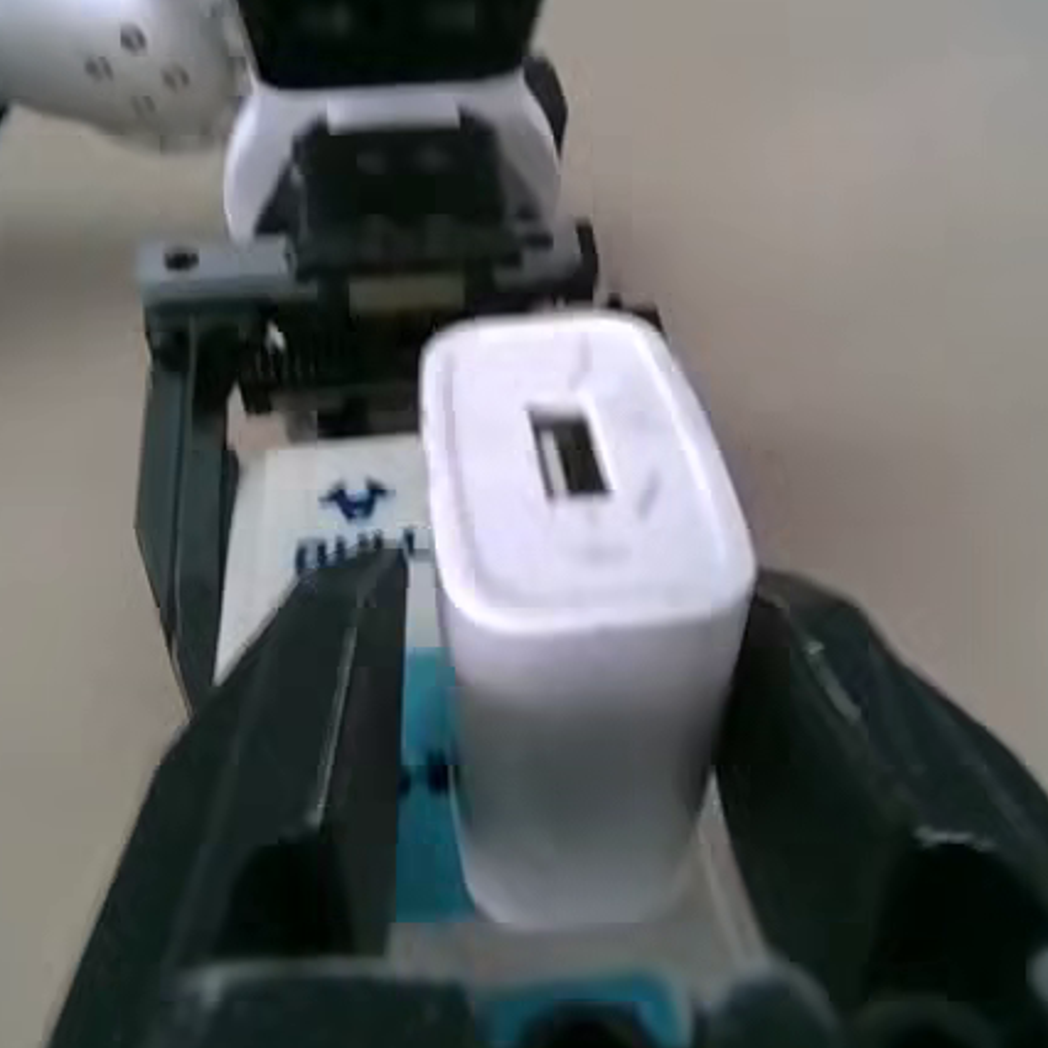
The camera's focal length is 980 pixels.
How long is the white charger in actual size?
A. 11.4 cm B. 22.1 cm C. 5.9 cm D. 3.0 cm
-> C. 5.9 cm
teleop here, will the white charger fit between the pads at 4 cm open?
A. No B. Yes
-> B. Yes
